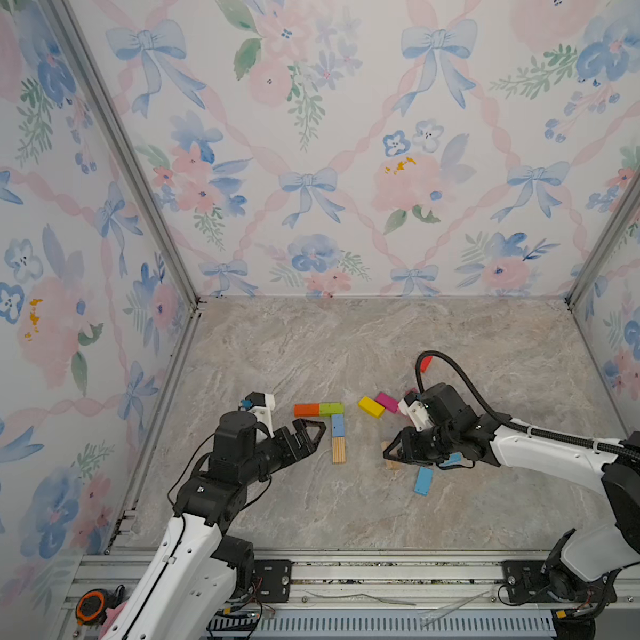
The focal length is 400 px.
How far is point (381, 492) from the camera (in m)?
0.87
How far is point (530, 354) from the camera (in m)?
1.11
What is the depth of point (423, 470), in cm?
89.1
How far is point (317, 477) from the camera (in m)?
0.89
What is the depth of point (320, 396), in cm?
102.3
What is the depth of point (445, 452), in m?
0.74
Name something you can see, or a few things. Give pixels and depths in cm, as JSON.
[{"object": "tan block", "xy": [338, 444], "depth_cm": 92.3}, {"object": "green block", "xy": [326, 409], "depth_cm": 98.2}, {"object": "blue block", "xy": [426, 477], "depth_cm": 88.4}]
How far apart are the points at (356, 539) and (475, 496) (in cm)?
27.2
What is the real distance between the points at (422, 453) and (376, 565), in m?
0.24
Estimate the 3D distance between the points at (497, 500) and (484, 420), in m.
0.30
